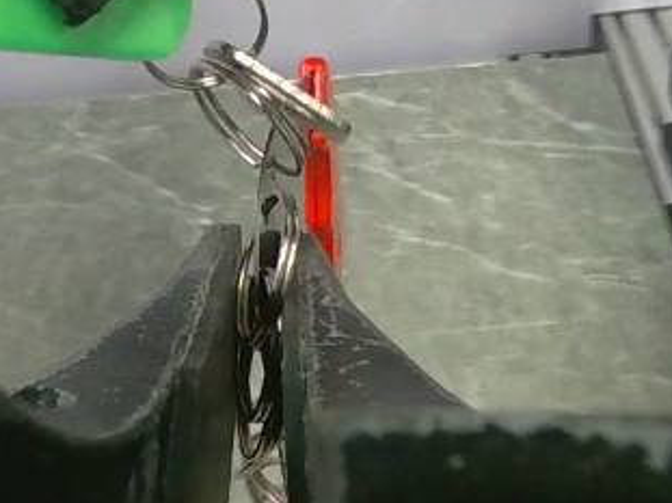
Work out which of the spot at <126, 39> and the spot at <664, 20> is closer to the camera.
spot at <126, 39>
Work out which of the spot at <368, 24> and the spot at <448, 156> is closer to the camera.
spot at <448, 156>
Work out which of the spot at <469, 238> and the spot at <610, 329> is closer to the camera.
spot at <610, 329>
